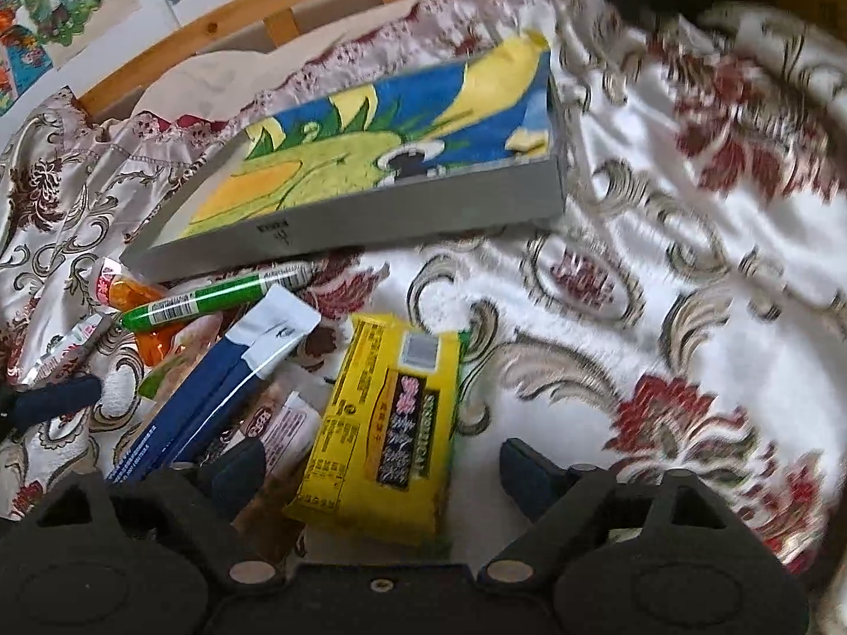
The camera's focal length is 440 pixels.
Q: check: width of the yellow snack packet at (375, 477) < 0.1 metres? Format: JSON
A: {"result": true}
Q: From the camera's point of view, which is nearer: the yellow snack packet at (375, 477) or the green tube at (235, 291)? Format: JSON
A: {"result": "yellow snack packet"}
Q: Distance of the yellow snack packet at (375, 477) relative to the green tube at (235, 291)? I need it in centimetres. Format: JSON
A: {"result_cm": 17}
